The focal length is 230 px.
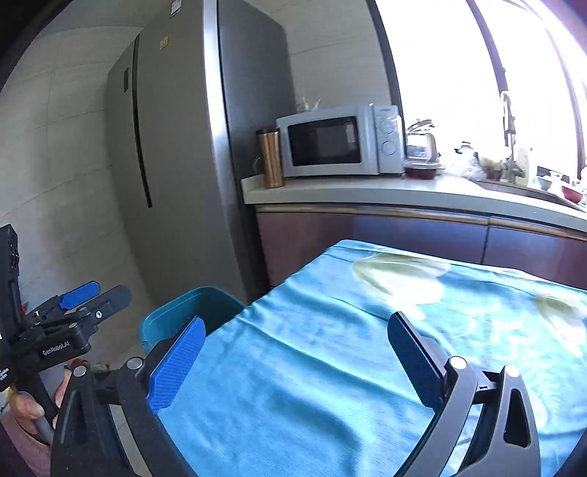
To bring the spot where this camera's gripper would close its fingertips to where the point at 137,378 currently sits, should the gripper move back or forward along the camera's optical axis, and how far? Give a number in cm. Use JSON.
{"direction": "back", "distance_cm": 7.4}

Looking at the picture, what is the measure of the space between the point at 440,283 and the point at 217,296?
16.52 inches

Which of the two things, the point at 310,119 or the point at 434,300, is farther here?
the point at 310,119

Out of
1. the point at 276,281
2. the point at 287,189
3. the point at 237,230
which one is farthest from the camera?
the point at 276,281

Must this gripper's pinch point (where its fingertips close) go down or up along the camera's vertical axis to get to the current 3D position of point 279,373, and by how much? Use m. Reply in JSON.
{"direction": "down", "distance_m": 0.079}

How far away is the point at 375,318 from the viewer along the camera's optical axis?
248mm

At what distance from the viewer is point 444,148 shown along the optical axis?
0.792m

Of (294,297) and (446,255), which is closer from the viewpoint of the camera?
(294,297)

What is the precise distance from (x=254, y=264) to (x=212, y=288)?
0.388 m

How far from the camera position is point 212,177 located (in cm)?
63.7

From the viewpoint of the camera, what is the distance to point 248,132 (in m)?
0.717

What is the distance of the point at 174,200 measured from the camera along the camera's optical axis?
2.508 feet

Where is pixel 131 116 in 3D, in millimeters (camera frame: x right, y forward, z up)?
(-759, 687, 639)

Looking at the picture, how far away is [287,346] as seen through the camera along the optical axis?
228 mm

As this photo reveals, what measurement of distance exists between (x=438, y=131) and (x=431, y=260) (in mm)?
964

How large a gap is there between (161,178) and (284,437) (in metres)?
0.922

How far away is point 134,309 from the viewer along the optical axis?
1.192 m

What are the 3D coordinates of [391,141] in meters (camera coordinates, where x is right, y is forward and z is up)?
(0.318, 0.630, 0.375)

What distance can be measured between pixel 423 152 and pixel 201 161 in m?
0.880

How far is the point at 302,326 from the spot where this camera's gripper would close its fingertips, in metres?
0.134

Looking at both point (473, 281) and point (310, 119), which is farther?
point (310, 119)

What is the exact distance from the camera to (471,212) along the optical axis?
1.457 ft

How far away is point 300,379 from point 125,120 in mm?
1257

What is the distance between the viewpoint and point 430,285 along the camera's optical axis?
0.283 meters

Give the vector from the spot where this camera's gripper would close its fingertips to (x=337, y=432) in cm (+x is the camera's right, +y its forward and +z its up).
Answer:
(3.2, 0.5, -10.2)

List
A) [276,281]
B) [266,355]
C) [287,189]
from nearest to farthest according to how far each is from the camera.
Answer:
[266,355], [287,189], [276,281]

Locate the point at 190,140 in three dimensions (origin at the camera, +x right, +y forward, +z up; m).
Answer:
(-0.341, 0.611, 0.371)
